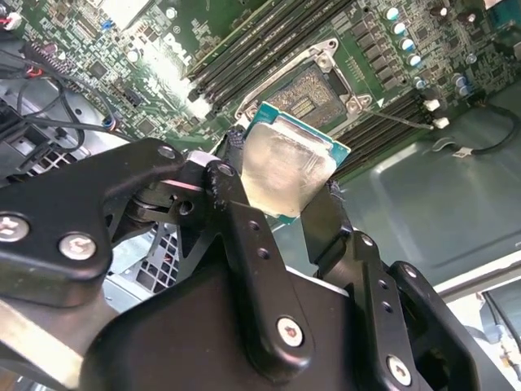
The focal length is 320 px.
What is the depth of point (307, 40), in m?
0.248
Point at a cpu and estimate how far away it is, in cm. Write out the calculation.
Location: (289, 167)
Opposite edges: (245, 132), (318, 190)
Apparent span = sqrt((318 - 245)**2 + (190 - 132)**2) = 93 px
Real span ~ 4.4 cm
Distance = focal length * real span / apparent span = 320 * 4.4 / 93 = 15.1 cm
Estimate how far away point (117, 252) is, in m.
0.270
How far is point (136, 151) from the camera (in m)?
0.097
